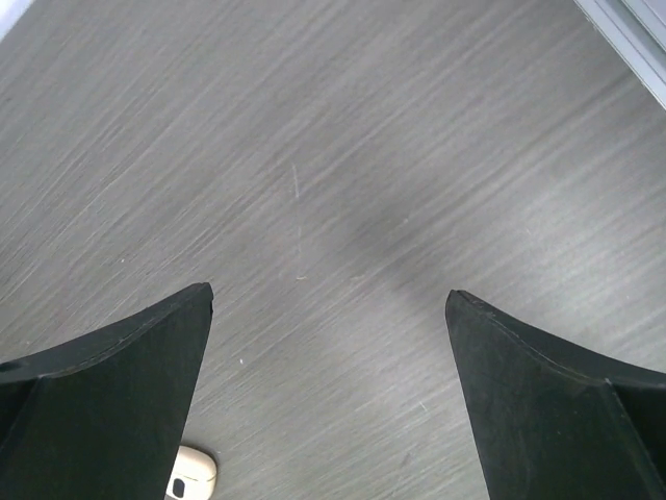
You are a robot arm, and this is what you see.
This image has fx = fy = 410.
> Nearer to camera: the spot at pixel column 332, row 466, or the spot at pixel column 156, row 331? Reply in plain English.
Between the spot at pixel column 332, row 466 and the spot at pixel column 156, row 331, the lens is nearest to the spot at pixel column 156, row 331.
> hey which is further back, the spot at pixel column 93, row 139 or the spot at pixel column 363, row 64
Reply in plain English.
In terms of distance to the camera, between the spot at pixel column 93, row 139 and the spot at pixel column 363, row 64 the larger belongs to the spot at pixel column 93, row 139.
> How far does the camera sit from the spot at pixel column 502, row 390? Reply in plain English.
The estimated depth of the spot at pixel column 502, row 390 from the camera is 9.9 centimeters.
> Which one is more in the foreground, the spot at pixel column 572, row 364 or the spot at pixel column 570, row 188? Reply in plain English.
Of the spot at pixel column 572, row 364 and the spot at pixel column 570, row 188, the one in front from the camera's view is the spot at pixel column 572, row 364.
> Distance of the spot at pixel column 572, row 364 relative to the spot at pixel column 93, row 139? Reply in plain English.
From the spot at pixel column 93, row 139 to the spot at pixel column 572, row 364 it is 43.8 centimeters.
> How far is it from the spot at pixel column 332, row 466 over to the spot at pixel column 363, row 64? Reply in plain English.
The distance separating the spot at pixel column 332, row 466 and the spot at pixel column 363, row 64 is roughly 33.2 centimeters.
